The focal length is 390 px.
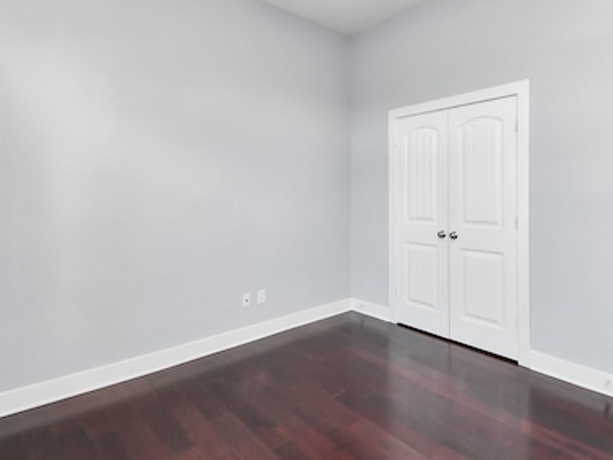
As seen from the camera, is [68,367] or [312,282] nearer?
[68,367]

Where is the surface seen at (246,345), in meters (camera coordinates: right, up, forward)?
(-0.43, -0.92, 3.48)

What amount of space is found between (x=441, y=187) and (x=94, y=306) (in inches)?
104

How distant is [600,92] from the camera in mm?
2022

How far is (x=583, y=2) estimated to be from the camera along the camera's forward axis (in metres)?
2.04

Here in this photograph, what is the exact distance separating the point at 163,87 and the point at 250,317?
1.95 metres

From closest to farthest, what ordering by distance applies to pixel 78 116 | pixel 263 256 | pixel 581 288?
pixel 581 288 < pixel 78 116 < pixel 263 256

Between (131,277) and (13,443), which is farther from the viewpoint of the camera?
(131,277)

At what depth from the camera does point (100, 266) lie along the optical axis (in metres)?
2.91

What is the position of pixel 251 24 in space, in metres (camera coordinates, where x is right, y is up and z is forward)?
(-0.43, 1.78, 3.33)

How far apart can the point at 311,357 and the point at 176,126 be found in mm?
2020

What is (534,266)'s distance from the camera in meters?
2.51

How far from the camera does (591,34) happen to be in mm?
2029

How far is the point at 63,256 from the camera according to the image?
9.15 ft

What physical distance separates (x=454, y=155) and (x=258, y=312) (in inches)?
84.8

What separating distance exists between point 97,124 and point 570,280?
3.28 meters

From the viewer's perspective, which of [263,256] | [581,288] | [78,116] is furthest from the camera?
[263,256]

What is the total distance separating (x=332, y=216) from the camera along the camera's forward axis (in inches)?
158

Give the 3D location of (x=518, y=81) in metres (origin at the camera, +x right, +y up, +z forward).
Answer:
(1.54, 1.08, 2.47)

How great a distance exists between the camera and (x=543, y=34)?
2282 mm

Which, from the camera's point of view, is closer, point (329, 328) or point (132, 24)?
point (132, 24)

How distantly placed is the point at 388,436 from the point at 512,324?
1.30 meters

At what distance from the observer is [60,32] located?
2646 mm
